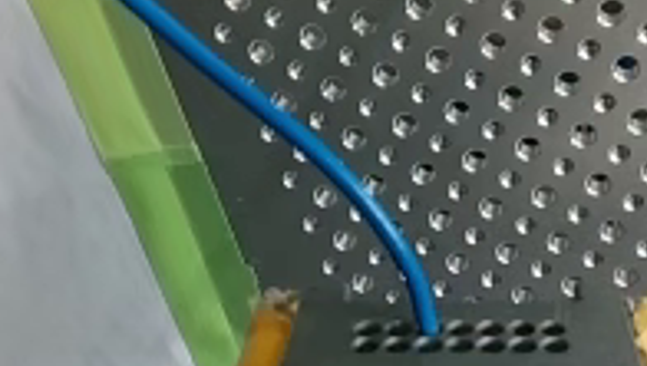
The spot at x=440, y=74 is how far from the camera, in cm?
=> 34.1 centimetres
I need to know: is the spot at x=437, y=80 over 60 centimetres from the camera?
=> No
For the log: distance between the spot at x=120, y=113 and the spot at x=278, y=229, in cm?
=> 7.3 centimetres
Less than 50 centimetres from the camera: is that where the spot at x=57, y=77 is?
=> Yes
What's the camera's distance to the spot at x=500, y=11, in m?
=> 0.325 metres
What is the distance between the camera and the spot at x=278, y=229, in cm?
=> 39.0 centimetres
